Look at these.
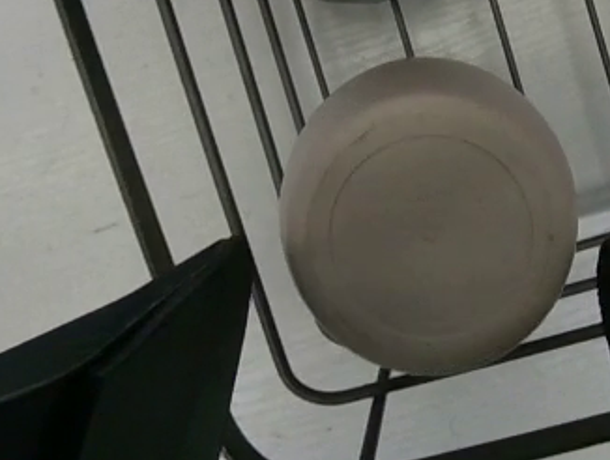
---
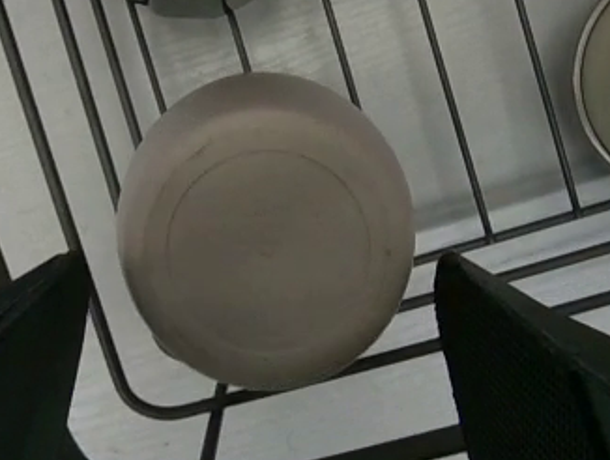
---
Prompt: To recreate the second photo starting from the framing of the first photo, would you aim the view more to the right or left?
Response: Right

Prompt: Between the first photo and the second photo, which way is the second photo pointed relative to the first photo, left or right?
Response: Right

